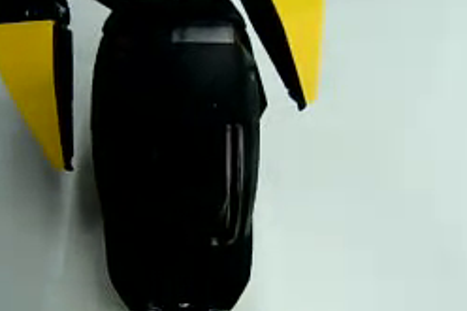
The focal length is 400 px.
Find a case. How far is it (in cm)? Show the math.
Position in the image: (177, 140)
Opposite edges: (94, 170), (256, 175)
Apparent span = sqrt((256 - 94)^2 + (175 - 170)^2) = 162 px
True span: about 4.4 cm
Distance from the camera = focal length * true span / apparent span = 400 * 4.4 / 162 = 10.9 cm
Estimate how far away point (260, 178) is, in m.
0.173
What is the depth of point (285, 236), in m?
0.152
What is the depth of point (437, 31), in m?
0.271
